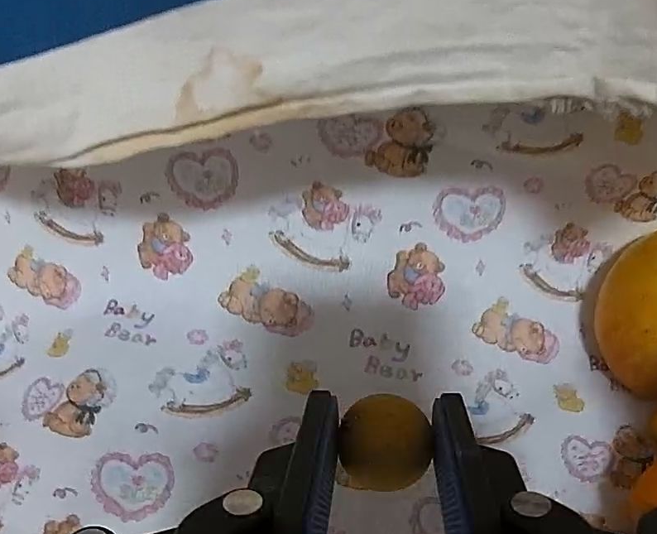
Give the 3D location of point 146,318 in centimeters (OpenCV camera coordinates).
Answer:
(-9.6, 2.6, 25.4)

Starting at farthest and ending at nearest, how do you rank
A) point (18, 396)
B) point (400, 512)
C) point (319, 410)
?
1. point (18, 396)
2. point (400, 512)
3. point (319, 410)

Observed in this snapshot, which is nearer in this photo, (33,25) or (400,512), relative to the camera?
(33,25)

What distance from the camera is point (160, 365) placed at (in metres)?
0.232

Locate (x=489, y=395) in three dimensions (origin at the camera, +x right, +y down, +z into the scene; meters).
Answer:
(0.077, 0.062, 0.232)

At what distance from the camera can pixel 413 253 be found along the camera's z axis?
0.257m

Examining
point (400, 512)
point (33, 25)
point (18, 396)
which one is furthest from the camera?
point (18, 396)

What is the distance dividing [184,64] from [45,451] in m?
0.172

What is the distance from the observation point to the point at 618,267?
0.225 meters

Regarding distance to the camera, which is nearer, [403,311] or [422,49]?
[422,49]

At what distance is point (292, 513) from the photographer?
0.250 feet

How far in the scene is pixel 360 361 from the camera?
241mm

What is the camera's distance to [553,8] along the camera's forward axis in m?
0.121

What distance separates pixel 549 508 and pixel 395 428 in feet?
0.140

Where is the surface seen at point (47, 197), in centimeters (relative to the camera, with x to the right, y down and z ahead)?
(-15.1, -3.7, 24.1)

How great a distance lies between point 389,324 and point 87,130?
170 millimetres

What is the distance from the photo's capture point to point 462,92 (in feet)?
0.462

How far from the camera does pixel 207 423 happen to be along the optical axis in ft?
0.694

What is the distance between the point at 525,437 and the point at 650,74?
0.166m

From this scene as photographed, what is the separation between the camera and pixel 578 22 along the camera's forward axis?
0.121 metres

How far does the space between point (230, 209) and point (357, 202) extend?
63 mm

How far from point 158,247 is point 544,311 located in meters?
0.210

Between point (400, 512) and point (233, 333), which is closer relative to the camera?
point (400, 512)
